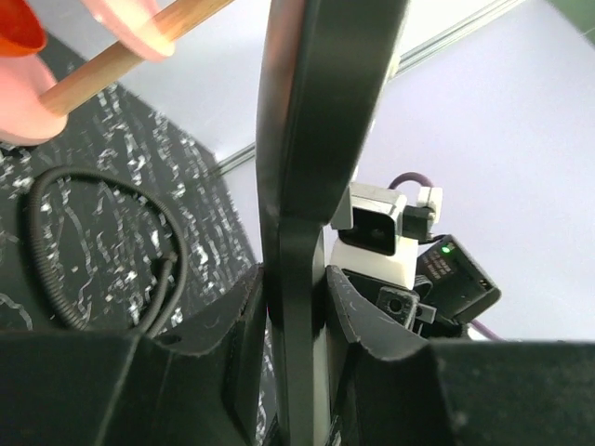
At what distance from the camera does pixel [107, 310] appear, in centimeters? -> 39.5 cm
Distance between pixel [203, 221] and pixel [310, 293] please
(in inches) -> 25.7 in
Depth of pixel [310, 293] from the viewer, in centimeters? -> 11.4 cm
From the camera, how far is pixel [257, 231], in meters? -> 1.024 m
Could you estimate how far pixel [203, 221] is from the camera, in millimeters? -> 735 mm
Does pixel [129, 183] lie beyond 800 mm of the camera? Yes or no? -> no
